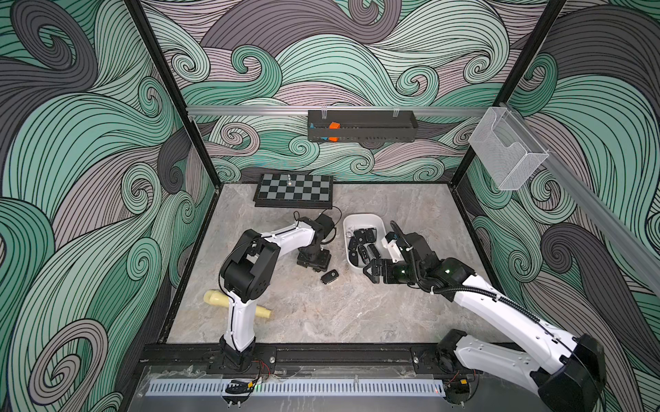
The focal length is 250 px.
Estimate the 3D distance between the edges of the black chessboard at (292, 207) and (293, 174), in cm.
17.4
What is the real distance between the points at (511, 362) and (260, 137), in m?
1.071
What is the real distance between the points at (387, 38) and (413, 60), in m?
0.116
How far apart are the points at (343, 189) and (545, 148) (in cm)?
74.1
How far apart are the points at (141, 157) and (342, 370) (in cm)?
88.3
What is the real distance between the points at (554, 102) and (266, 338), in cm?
113.9
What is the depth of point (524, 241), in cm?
85.5
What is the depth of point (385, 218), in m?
1.108
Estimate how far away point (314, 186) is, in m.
1.173
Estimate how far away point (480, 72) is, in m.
0.876
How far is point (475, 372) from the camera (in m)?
0.725
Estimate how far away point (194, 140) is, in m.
1.057
